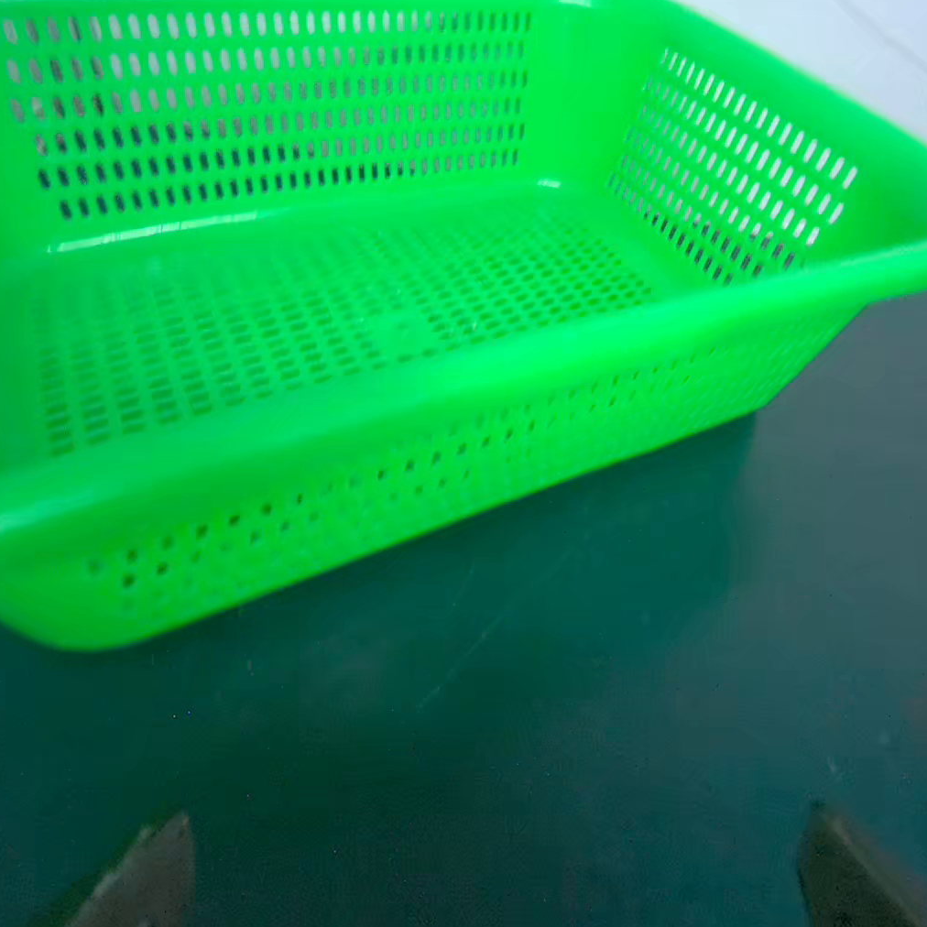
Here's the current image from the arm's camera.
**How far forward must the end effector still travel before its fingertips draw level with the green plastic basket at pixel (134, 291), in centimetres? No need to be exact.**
It's 22 centimetres.

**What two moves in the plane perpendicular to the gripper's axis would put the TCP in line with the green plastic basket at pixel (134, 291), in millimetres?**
You'd move 153 millimetres to the left and 41 millimetres up.

